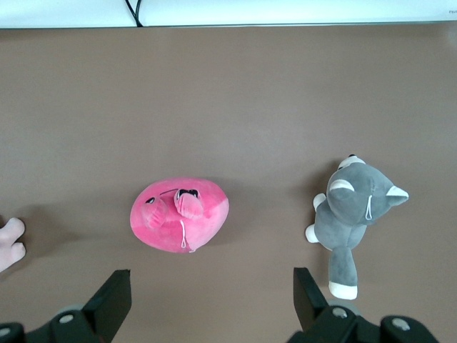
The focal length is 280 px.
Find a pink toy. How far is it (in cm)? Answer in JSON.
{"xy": [178, 214], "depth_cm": 45.7}
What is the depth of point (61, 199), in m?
0.610
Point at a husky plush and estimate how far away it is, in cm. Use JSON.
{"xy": [360, 196], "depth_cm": 47.9}
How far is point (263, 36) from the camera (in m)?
0.615
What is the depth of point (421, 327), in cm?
9.4
